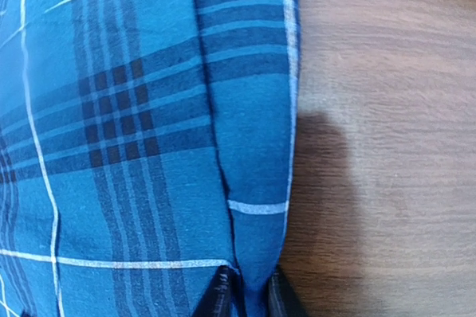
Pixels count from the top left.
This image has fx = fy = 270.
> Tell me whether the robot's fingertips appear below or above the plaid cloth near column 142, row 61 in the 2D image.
Below.
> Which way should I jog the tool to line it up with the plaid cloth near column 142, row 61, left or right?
Left.
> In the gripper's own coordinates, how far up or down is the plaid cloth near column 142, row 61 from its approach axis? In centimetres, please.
Up by 7.4 cm.
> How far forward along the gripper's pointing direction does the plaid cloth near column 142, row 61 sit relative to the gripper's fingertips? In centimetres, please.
3.6 cm.
